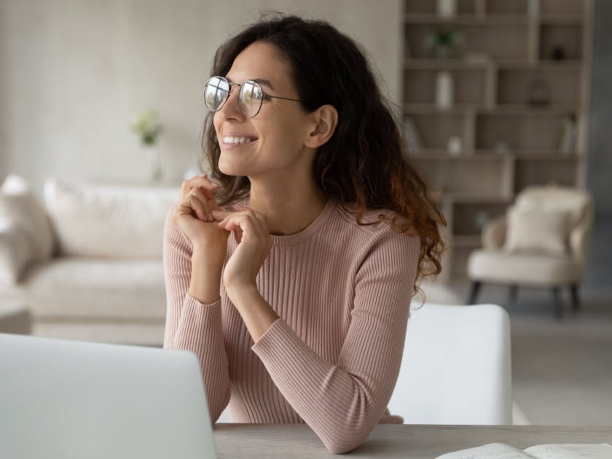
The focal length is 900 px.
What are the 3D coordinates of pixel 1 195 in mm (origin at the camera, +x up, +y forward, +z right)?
(179, 4722, -1613)

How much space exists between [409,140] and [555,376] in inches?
124

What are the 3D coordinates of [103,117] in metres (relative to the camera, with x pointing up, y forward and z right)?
(0.85, 6.83, -1.55)

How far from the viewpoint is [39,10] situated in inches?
264

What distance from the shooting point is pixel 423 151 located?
7335mm

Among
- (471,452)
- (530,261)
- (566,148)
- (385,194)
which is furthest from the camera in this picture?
(566,148)

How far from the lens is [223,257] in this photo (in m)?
1.35

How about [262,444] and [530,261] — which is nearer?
[262,444]

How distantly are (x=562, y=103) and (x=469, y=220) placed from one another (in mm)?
1206

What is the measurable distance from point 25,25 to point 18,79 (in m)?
0.40

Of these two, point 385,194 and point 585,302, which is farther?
point 585,302

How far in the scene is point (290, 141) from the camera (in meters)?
1.39

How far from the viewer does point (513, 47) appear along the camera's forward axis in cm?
744

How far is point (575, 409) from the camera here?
397 centimetres

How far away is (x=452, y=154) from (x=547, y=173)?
889 millimetres

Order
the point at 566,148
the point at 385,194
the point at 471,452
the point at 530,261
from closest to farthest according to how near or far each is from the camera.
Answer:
1. the point at 471,452
2. the point at 385,194
3. the point at 530,261
4. the point at 566,148

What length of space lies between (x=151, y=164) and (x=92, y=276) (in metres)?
2.49

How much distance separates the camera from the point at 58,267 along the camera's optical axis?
181 inches

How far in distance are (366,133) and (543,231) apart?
16.2ft

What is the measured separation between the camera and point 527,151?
7363mm

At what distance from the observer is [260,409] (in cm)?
147

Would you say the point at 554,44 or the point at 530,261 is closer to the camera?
the point at 530,261

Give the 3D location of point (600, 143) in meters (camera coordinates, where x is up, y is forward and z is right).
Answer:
(0.67, 7.19, 2.31)
